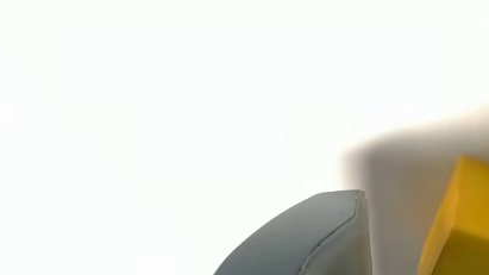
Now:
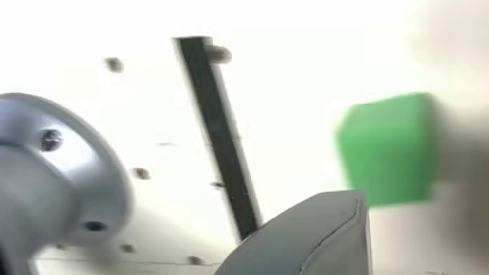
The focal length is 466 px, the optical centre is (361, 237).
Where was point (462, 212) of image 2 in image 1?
out of view
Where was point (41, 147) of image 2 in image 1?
out of view
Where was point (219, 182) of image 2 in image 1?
out of view
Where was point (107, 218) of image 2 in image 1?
out of view
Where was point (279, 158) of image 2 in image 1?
out of view
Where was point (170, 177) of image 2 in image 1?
out of view
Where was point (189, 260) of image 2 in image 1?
out of view
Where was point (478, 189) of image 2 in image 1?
out of view
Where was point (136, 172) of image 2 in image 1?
out of view
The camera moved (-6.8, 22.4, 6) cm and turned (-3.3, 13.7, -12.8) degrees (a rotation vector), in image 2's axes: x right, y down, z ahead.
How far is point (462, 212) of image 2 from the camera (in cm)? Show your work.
In image 1: out of view, so can't triangulate
Depth ≈ 26.5 cm
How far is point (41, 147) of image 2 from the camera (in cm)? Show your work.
In image 1: out of view, so can't triangulate
Depth ≈ 26.5 cm
